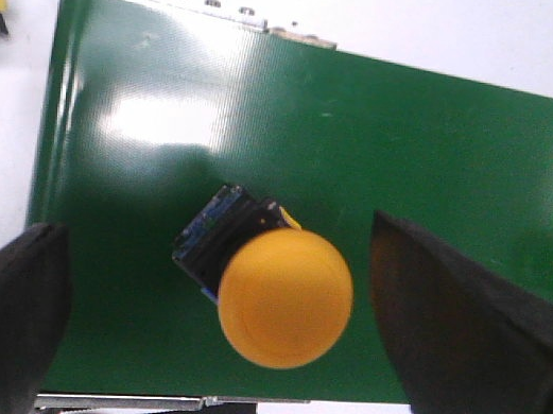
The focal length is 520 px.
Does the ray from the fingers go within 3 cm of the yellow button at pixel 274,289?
yes
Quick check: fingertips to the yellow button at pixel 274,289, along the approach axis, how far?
0.014 m
